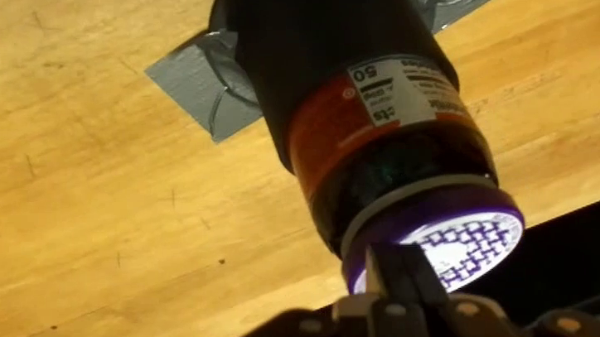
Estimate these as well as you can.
How far does the camera sit from the black holder located at <326, 5>? A rough figure will do. Answer: ~23 centimetres.
From where this photo was taken, how far away is the jar located at <326, 138>? A rough figure will do. Answer: ~21 centimetres.
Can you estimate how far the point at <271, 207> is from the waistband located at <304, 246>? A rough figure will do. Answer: Can't see any waistband.
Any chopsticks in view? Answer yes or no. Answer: No.
